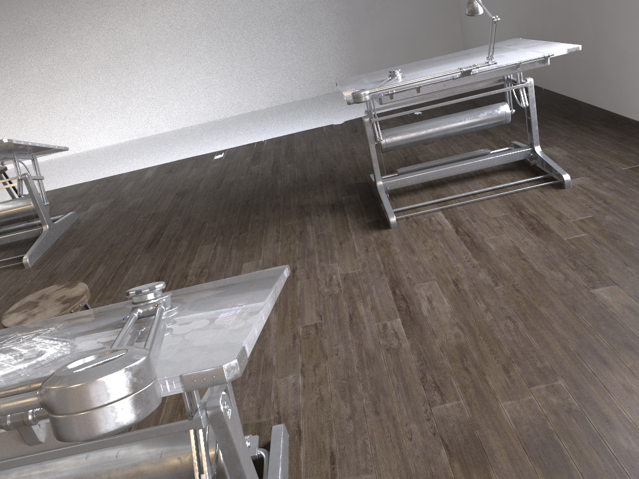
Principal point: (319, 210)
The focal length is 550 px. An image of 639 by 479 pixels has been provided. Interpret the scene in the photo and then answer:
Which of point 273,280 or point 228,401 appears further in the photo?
point 273,280

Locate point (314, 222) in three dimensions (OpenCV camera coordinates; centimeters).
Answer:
(-3, 8, 358)

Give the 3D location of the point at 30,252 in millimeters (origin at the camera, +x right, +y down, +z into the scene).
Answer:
(-2122, 310, 4054)

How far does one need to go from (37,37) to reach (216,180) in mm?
4366

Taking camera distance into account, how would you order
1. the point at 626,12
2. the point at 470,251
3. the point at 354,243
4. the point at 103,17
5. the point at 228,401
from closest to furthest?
the point at 228,401
the point at 470,251
the point at 354,243
the point at 626,12
the point at 103,17

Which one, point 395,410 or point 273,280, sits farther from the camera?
point 395,410

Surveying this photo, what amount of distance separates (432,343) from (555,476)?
0.71m

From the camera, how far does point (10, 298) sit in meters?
3.55

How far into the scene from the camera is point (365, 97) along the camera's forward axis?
2801mm

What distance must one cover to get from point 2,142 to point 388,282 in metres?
2.87

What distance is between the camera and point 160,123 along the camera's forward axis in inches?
316

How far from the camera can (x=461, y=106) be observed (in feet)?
18.0

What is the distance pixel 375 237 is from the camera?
3.16 m

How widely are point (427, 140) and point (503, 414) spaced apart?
2240 mm

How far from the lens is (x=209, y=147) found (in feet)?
21.0

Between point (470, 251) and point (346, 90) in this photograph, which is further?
point (346, 90)

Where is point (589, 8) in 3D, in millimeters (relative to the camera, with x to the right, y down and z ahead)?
(2088, -1565, 4275)

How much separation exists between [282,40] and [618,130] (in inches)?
196

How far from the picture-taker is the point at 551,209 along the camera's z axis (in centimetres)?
298

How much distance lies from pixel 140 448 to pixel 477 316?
1.39 metres

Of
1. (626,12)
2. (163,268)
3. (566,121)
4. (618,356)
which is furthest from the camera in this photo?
(566,121)

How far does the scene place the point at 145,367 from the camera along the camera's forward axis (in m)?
0.61

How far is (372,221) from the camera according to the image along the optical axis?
11.1 ft
